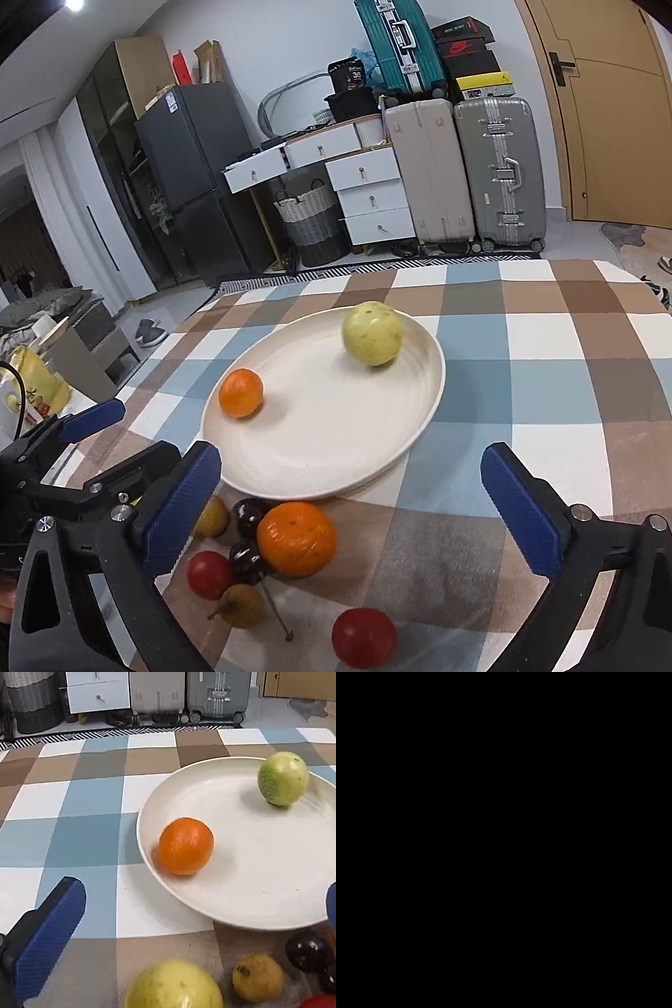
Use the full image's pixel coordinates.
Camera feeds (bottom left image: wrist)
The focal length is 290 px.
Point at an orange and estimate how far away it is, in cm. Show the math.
Pixel: (186, 845)
Edge pixels: (170, 875), (198, 820)
Size in pixels = √((198 − 170)² + (875 − 820)²) = 62 px
Real size ≈ 5.3 cm
Depth = focal length × real size ÷ size in pixels = 290 × 5.3 ÷ 62 = 24.8 cm
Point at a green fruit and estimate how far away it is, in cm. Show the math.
Pixel: (283, 778)
Edge pixels: (262, 794), (304, 762)
Size in pixels = √((304 − 262)² + (794 − 762)²) = 53 px
Real size ≈ 5.9 cm
Depth = focal length × real size ÷ size in pixels = 290 × 5.9 ÷ 53 = 32.3 cm
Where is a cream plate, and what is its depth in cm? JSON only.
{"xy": [283, 865], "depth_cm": 26.4}
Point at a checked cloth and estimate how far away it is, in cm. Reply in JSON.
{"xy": [25, 812], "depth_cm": 31.2}
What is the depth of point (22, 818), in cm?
30.2
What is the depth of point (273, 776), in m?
0.303
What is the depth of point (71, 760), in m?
0.412
